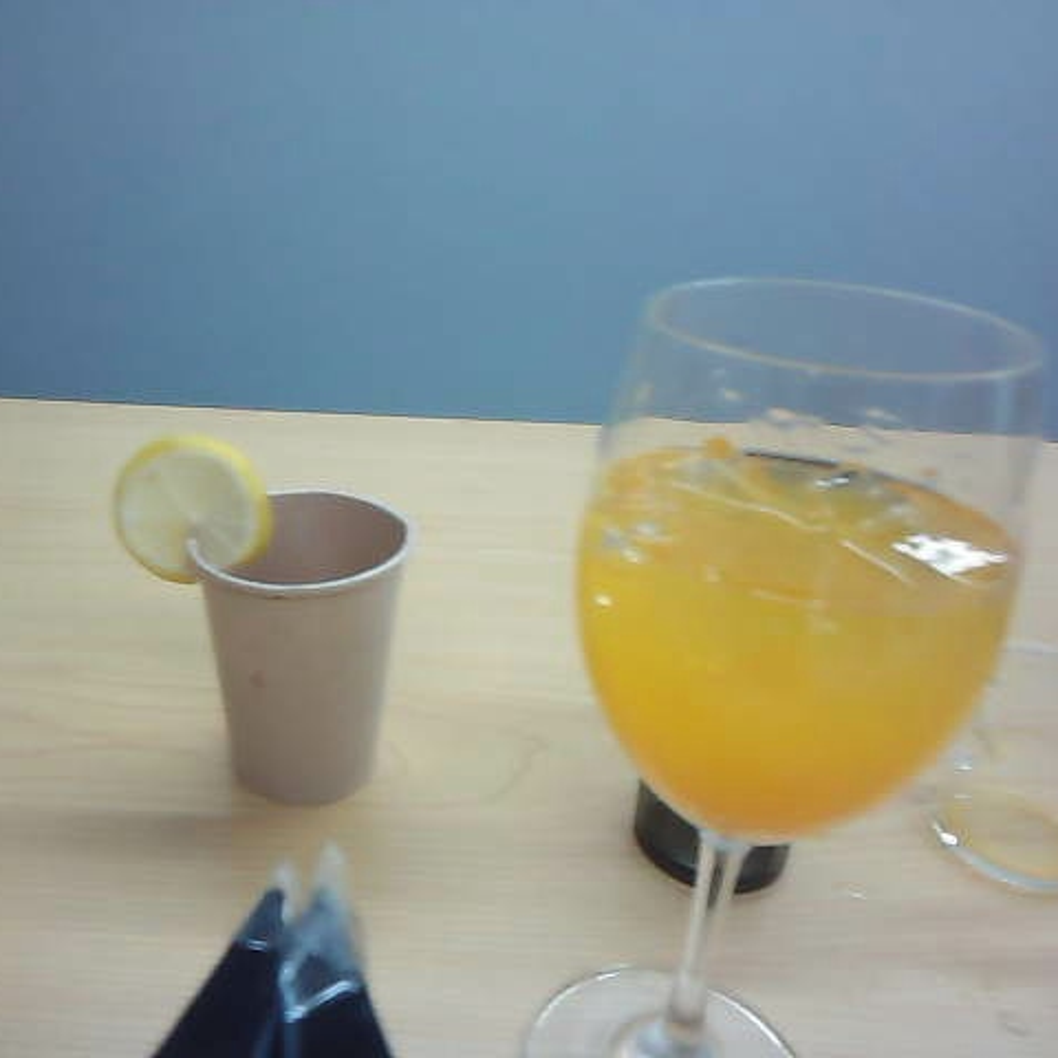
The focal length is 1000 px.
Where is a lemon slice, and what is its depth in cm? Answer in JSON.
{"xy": [192, 503], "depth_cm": 33.1}
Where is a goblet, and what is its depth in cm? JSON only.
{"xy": [796, 640], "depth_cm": 16.1}
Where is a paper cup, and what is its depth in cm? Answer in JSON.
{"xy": [309, 644], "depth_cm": 31.3}
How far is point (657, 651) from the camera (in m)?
0.173
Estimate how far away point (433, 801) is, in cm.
35.6
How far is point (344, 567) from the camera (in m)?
0.369
